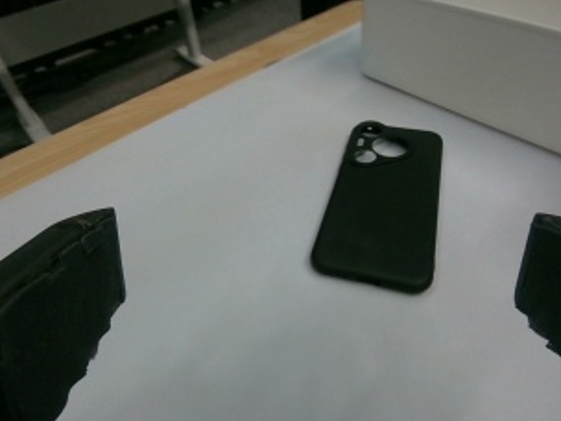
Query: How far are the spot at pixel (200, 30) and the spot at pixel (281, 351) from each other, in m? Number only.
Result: 2.214
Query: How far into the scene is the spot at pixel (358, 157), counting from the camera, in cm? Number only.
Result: 32.8
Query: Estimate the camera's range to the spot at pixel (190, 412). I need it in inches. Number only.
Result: 8.2
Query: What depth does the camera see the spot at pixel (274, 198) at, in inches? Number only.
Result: 12.4
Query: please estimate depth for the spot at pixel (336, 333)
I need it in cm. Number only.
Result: 23.4
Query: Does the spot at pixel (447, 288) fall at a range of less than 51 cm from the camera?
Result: Yes
